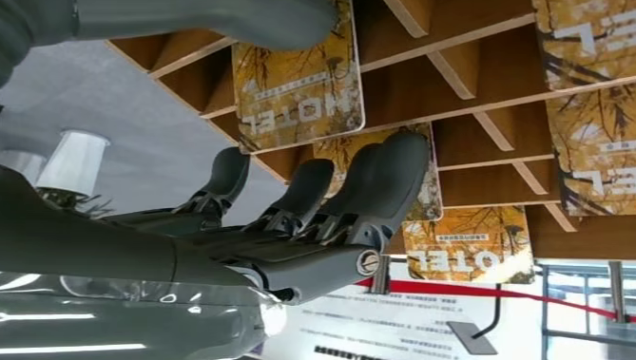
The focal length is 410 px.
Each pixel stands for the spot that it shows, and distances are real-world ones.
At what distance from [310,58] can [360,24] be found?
1.9cm

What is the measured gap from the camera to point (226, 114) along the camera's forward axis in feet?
0.53

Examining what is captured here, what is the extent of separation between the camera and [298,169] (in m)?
0.16

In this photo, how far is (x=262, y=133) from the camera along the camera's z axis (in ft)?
0.45

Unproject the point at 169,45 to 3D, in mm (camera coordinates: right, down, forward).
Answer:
(-51, -46, 141)

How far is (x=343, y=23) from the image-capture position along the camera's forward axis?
11.6 cm

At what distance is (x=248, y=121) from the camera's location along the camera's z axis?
0.14 m

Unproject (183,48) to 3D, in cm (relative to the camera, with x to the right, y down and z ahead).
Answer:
(-4.4, -4.3, 13.4)

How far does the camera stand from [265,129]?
13.7 cm

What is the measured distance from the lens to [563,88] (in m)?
0.09

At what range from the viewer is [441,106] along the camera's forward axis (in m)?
0.13

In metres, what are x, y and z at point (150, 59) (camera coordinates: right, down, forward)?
(-0.057, -0.041, 0.140)

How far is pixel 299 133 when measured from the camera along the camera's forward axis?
128 millimetres
